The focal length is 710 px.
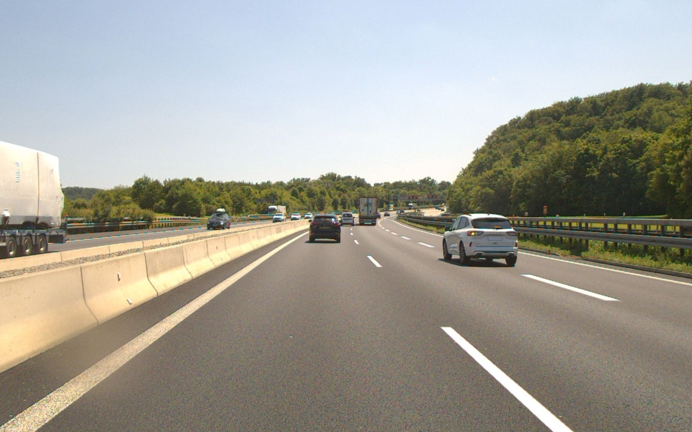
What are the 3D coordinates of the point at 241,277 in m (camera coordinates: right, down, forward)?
(-2.57, 1.44, 17.28)

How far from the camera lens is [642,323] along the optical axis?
415 inches

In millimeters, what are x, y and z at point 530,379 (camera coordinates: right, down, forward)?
(1766, 1491, 6783)

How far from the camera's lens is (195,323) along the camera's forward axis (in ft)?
32.5

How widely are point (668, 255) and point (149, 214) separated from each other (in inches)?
2231

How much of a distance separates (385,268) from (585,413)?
1514 centimetres

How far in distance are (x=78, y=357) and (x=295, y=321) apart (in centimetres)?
344

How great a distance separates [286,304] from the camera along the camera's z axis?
1215cm

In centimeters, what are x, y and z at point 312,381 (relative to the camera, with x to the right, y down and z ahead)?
(-31, 145, 650)

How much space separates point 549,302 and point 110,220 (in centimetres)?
5234

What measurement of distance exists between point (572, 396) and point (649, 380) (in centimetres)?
112

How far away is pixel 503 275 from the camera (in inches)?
749

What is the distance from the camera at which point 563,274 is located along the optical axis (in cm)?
1963

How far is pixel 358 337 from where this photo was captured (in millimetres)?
8936

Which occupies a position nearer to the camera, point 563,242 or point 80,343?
point 80,343

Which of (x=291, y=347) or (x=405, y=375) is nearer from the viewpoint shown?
(x=405, y=375)

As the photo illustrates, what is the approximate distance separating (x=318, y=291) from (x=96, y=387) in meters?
8.44

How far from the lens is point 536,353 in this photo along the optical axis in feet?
26.5

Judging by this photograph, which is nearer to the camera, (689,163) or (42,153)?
(42,153)

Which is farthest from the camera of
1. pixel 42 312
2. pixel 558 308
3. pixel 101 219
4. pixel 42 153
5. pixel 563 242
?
pixel 101 219

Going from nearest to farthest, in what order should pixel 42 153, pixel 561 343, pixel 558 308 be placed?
pixel 561 343
pixel 558 308
pixel 42 153

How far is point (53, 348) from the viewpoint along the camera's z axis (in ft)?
25.8

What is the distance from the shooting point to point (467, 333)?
942 centimetres
